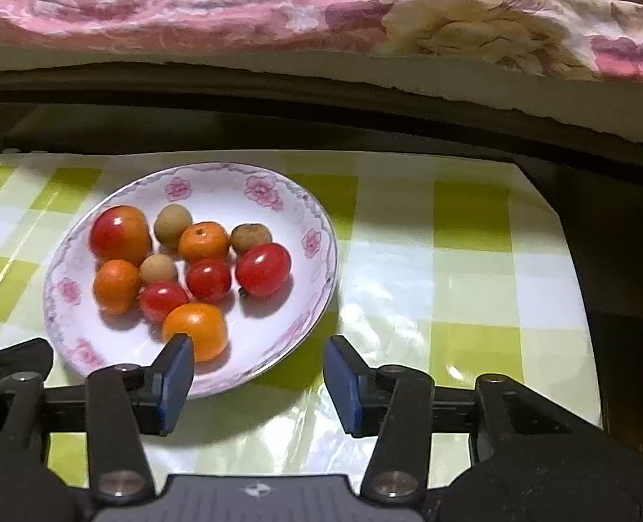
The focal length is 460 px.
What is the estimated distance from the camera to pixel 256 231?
0.284 metres

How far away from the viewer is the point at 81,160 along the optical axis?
38.7cm

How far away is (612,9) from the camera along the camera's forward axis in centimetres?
23.5

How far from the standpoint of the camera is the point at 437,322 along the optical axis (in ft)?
0.890

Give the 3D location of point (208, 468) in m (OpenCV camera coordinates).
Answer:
(-0.055, 0.108, 0.216)

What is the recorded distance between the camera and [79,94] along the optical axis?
364 mm

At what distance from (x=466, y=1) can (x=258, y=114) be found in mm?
175

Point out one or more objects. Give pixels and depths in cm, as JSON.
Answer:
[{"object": "green-and-white checked tablecloth", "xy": [440, 268], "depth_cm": 29.6}, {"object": "large red tomato", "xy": [121, 235], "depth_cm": 27.1}, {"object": "white floral plate", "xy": [309, 205], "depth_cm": 29.3}]

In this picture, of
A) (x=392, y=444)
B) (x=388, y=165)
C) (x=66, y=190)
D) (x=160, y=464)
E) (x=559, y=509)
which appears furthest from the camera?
(x=66, y=190)

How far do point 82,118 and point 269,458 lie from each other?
13.32 inches

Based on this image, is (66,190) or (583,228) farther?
(66,190)

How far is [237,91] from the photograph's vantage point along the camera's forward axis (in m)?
0.338

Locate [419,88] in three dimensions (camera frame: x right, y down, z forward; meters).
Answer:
(0.070, -0.116, 0.297)

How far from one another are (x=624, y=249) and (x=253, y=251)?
29.0 centimetres

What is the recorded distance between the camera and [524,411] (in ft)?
0.272

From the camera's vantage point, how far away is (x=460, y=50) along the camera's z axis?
0.261 meters

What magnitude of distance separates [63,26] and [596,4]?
0.398 metres

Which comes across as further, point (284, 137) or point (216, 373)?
point (284, 137)
